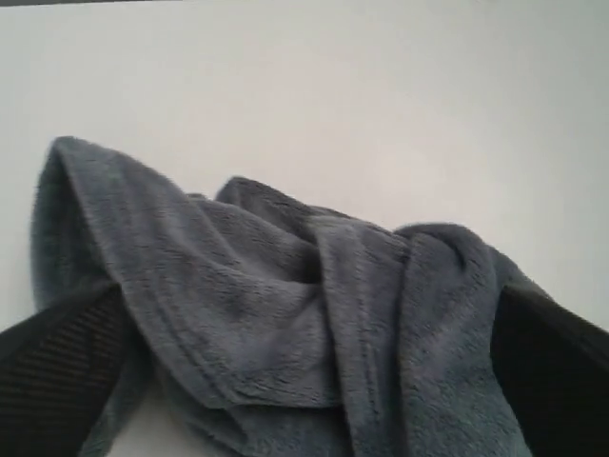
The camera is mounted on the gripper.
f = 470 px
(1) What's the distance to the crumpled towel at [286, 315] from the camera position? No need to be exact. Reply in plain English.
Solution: The crumpled towel at [286, 315] sits about 24 cm away.
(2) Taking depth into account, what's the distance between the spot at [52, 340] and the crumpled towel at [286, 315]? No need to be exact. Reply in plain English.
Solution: Just about 15 cm.
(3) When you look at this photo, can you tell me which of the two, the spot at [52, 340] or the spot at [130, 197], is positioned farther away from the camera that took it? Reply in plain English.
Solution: The spot at [130, 197] lies farther out.
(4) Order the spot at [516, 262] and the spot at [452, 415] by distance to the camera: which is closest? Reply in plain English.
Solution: The spot at [452, 415] is the nearer one.
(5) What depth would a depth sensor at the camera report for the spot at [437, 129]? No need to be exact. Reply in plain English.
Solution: That's 36 cm.
